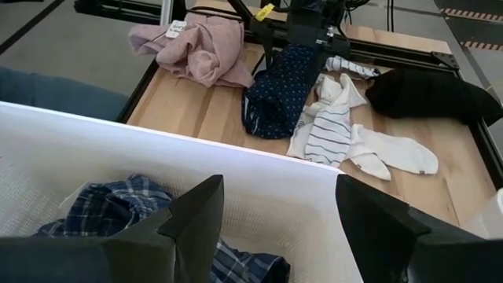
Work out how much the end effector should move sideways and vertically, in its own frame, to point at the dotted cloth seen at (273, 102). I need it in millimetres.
23mm to the right; 42mm down.
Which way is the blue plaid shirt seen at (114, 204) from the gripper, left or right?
Left.
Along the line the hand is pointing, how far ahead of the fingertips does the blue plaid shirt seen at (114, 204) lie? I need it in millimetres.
About 134mm.
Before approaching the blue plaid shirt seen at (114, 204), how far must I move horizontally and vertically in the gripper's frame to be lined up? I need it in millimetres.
162mm to the left; 102mm down.
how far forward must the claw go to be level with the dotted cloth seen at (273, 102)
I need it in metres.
About 0.383m.
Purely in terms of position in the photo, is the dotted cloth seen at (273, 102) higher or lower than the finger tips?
Higher.
